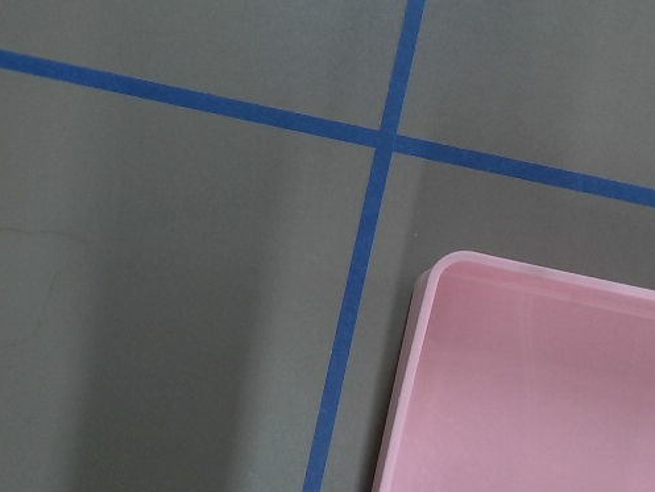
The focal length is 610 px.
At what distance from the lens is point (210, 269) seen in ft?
1.149

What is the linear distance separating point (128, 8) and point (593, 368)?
0.335 m

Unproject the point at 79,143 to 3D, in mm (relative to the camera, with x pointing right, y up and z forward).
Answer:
(-140, 58, 351)

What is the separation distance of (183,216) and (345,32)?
0.139 metres

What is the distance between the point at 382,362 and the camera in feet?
1.144

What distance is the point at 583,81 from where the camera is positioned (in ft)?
1.138

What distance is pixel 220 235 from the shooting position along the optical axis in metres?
0.350

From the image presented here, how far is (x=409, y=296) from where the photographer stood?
13.72 inches

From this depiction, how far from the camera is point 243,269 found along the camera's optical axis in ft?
1.148

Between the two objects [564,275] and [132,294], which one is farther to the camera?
[132,294]

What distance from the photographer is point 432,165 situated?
348mm

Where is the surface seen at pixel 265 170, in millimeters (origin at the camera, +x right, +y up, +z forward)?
(-35, 43, 350)

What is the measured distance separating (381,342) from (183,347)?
0.372 feet

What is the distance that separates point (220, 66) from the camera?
1.148ft

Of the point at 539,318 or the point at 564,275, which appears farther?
the point at 539,318

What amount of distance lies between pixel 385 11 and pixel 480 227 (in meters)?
0.134

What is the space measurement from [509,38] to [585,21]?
0.045 metres

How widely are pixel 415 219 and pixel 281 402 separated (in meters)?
0.131

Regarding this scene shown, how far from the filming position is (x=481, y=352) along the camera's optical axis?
0.345 metres

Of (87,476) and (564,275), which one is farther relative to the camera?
(87,476)

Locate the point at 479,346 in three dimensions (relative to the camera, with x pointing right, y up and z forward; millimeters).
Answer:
(87, -57, 345)
